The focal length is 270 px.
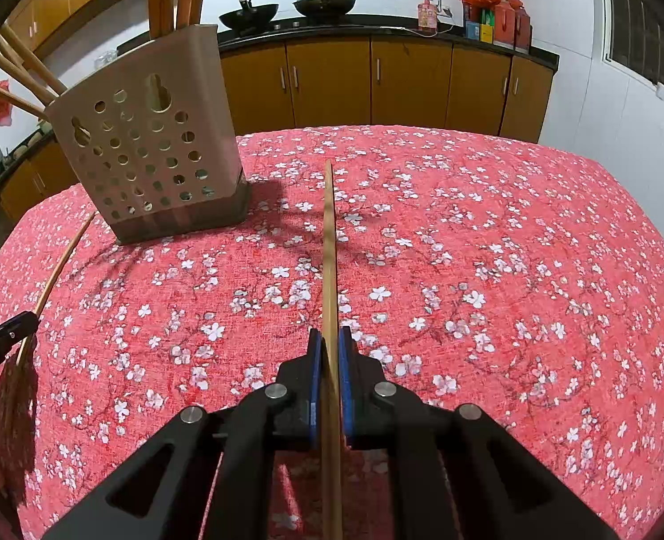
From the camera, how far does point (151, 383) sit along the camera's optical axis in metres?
0.114

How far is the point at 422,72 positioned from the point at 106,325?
4.709 ft

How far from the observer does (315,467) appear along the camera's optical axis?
9.2 cm

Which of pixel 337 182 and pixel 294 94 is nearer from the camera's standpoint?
pixel 337 182

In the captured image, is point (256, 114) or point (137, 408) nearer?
point (137, 408)

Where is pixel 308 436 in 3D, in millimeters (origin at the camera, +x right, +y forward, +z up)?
(-6, 64, -45)

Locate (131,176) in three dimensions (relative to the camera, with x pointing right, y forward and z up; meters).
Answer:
(-0.141, 0.147, 0.066)

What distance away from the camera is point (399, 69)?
3.282 ft

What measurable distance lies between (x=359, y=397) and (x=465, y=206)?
0.178 meters

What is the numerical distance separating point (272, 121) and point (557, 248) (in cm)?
130.7

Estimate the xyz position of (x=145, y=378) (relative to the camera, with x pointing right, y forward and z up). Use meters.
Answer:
(-0.101, 0.115, -0.059)

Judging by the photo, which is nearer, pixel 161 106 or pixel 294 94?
pixel 161 106

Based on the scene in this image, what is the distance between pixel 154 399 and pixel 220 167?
0.474 ft

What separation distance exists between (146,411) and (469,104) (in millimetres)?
1625

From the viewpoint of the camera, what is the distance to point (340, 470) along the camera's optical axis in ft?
0.295

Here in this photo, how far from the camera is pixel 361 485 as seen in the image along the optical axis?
0.086 metres

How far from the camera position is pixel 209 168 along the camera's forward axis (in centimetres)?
15.7

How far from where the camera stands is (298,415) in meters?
0.071

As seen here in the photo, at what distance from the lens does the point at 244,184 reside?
0.209m

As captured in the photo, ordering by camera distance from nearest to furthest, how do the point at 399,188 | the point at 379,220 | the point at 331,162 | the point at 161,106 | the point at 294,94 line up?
the point at 161,106, the point at 379,220, the point at 399,188, the point at 331,162, the point at 294,94

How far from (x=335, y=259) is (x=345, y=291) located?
0.022 metres

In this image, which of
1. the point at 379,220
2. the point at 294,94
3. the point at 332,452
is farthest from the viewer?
the point at 294,94

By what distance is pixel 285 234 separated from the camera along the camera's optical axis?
0.592 feet
